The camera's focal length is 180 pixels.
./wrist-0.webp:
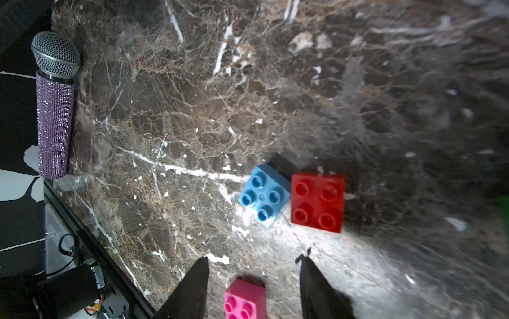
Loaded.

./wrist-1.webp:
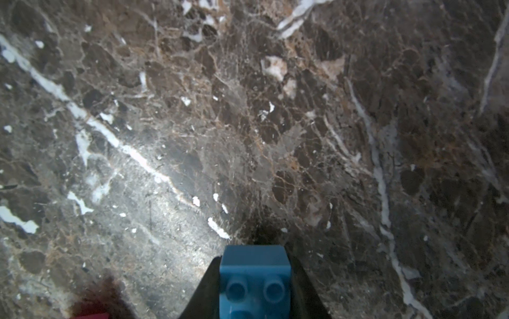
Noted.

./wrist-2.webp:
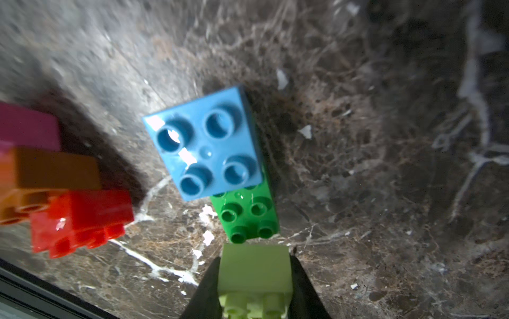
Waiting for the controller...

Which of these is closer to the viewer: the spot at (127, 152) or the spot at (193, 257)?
The spot at (127, 152)

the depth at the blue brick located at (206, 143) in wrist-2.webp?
Around 0.058 m

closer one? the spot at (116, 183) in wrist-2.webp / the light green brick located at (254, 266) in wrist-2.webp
The light green brick located at (254, 266) in wrist-2.webp

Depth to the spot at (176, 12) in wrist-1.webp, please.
Around 0.108 m

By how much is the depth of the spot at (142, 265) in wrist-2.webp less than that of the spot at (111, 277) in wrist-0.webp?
0.138 m

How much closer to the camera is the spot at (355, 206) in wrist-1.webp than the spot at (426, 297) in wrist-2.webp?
0.052 m

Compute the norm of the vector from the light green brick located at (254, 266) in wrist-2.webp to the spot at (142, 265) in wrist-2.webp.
Around 0.124 m

